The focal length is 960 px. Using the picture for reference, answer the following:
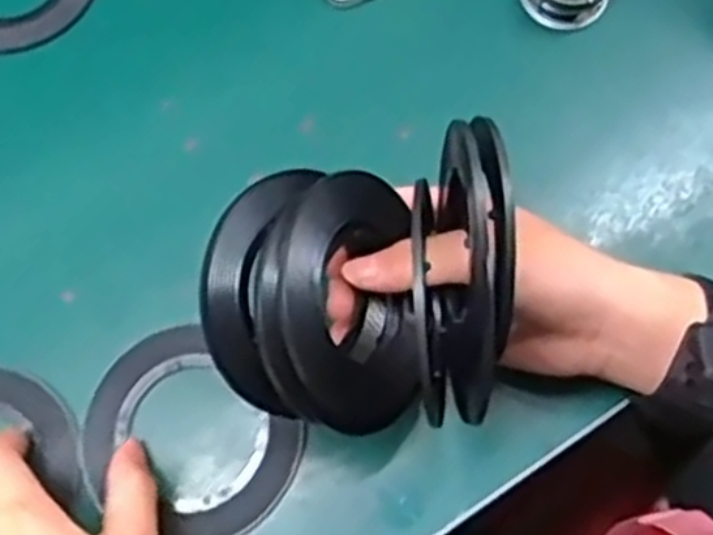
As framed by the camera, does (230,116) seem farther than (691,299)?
Yes

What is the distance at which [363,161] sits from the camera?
0.512m

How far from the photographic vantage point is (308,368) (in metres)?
0.388

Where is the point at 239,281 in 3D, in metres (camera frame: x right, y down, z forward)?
(-0.046, 0.004, 0.391)

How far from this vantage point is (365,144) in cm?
51.2

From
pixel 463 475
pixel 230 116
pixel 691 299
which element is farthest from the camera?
pixel 230 116

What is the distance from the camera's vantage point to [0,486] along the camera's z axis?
16.05 inches

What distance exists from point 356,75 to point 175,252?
0.134 meters

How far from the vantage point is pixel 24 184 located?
52.7cm

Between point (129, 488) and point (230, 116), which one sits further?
point (230, 116)

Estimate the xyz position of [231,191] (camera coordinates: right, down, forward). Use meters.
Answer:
(-0.066, -0.041, 0.514)

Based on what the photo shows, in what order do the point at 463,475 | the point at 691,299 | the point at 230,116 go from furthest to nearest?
the point at 230,116 → the point at 463,475 → the point at 691,299

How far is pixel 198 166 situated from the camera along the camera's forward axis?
0.516 meters

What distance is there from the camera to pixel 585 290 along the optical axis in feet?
1.363

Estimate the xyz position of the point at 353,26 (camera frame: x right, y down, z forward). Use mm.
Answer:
(-1, -134, 522)

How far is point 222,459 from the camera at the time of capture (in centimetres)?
46.9

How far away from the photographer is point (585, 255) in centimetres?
42.6

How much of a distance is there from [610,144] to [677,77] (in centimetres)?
6.0

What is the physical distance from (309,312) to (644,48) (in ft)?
0.872

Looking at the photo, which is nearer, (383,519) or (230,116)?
(383,519)

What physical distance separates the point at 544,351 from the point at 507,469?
0.066 m

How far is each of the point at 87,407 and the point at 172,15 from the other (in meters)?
0.213

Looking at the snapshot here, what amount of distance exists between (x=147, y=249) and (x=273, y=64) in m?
0.118
